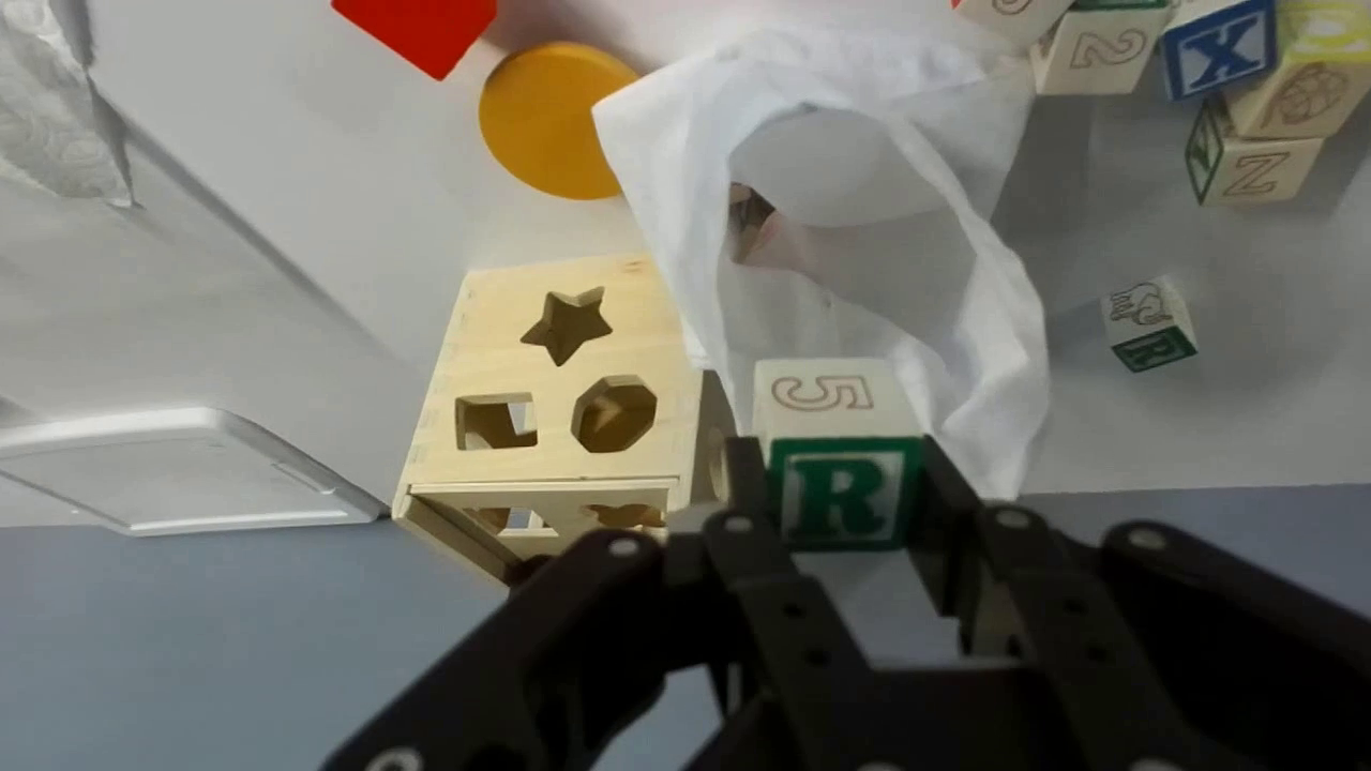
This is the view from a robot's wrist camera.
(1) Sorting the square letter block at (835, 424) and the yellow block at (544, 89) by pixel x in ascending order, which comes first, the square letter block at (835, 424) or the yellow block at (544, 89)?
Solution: the yellow block
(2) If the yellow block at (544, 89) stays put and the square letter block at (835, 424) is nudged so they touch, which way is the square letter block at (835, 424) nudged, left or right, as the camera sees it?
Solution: left
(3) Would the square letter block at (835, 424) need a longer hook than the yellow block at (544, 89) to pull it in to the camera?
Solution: no
